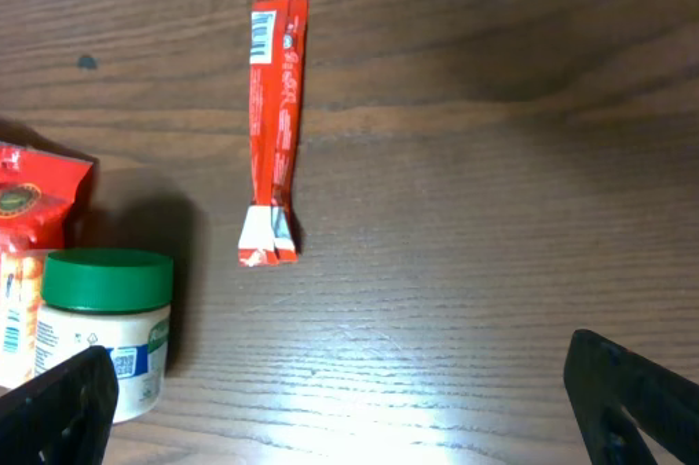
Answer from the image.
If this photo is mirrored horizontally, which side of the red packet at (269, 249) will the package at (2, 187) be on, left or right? Right.
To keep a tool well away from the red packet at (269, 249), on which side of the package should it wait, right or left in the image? Left.
